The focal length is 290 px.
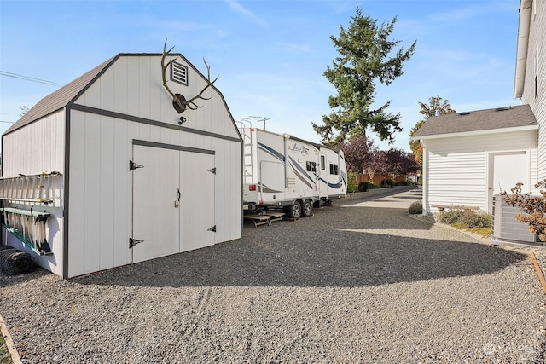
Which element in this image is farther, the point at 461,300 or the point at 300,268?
the point at 300,268

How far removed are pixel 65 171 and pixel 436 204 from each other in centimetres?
1136

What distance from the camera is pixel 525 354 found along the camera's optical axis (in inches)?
98.6

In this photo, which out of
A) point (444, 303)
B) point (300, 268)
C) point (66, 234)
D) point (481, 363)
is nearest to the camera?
point (481, 363)

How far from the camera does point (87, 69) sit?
6.12m

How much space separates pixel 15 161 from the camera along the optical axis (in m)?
6.22

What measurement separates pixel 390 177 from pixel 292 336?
34.4m

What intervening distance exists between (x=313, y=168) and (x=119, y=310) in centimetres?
951

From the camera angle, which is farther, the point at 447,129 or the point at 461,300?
the point at 447,129

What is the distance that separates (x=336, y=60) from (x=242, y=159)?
25.5 metres

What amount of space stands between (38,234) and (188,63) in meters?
4.32

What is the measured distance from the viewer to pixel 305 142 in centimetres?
1165

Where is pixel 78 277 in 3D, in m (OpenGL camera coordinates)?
(-3.02, -1.49, -4.54)

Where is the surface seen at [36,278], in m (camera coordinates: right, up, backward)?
(-3.75, -1.53, -4.62)

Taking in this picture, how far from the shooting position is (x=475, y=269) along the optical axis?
4984 millimetres

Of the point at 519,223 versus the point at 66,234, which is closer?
the point at 66,234

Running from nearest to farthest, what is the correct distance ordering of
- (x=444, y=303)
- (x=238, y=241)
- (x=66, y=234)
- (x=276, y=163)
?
(x=444, y=303) → (x=66, y=234) → (x=238, y=241) → (x=276, y=163)

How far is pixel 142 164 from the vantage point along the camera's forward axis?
5461mm

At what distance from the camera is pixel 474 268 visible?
5031 millimetres

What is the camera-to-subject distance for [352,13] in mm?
28594

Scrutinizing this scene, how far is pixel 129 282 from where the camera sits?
14.6ft

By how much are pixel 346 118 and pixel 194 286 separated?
85.0 ft

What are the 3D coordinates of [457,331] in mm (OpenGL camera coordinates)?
(1876, -1516, -2963)
